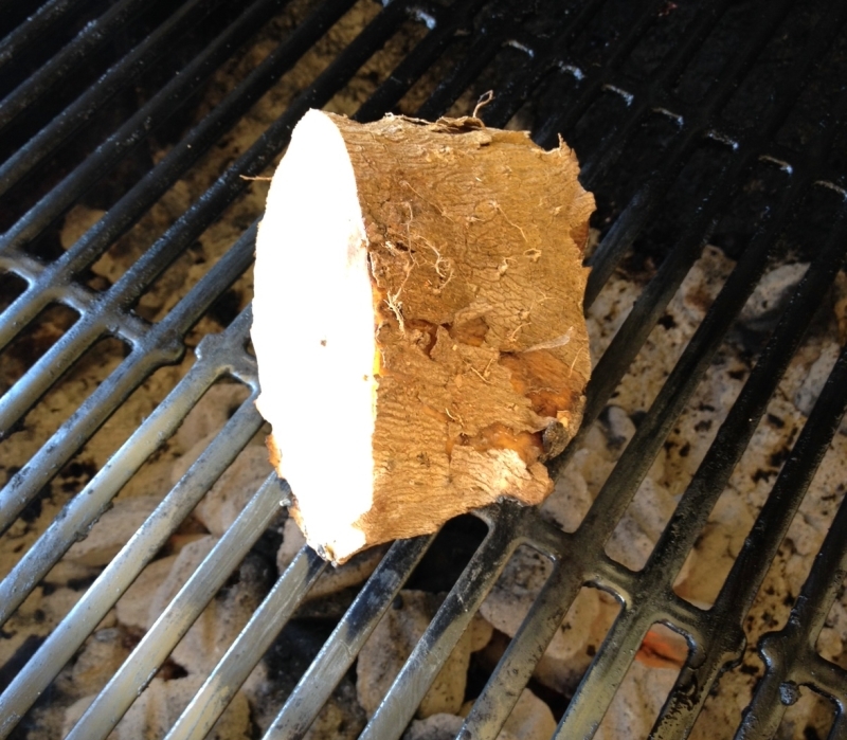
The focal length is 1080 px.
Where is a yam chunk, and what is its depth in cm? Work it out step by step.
Pixel: (417, 323)
Endpoints: (389, 539), (443, 120)
Apparent size = sqrt((443 - 389)^2 + (539 - 120)^2) = 422 px
True size ≈ 11.7 cm
Depth = focal length * true size / apparent size = 1080 * 11.7 / 422 = 29.9 cm
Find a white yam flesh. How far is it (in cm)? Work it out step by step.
Pixel: (319, 332)
Endpoints: (306, 116), (328, 552)
Apparent size = sqrt((328 - 306)^2 + (552 - 116)^2) = 437 px
True size ≈ 12.3 cm
Depth = focal length * true size / apparent size = 1080 * 12.3 / 437 = 30.4 cm
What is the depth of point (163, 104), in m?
0.398
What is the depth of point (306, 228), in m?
0.307
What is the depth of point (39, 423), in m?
0.426
